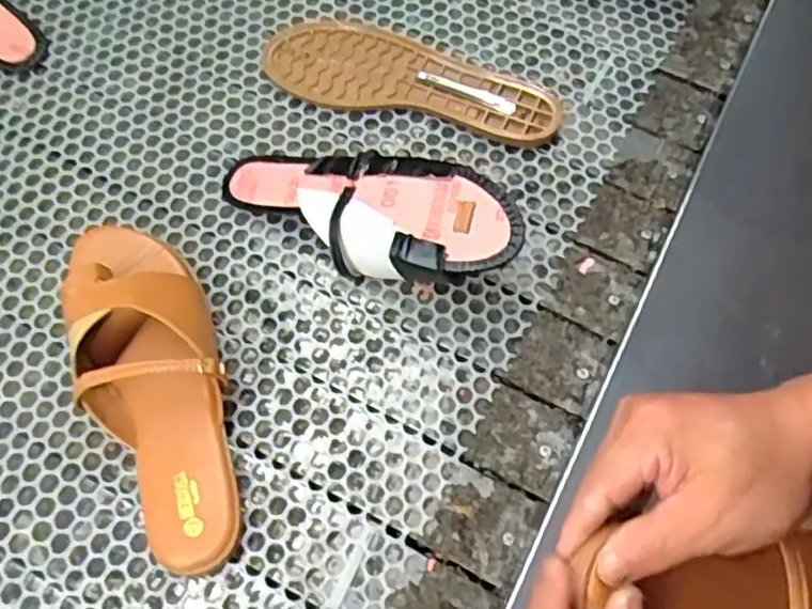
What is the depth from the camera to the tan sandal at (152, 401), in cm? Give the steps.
Edges: (127, 229), (174, 573)
Physical size across the line of sight ≈ 23.6 cm
Size in the image = √((174 − 127)² + (573 − 229)²) = 347 px
Focal length ≈ 700 px
Distance = focal length × physical size / size in the image = 700 × 23.6 / 347 = 47.6 cm
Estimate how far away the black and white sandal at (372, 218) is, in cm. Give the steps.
Edges: (224, 199), (519, 210)
Physical size across the line of sight ≈ 22.5 cm
Size in the image = √((519 − 224)² + (210 − 199)²) = 295 px
Distance = focal length × physical size / size in the image = 700 × 22.5 / 295 = 53.4 cm
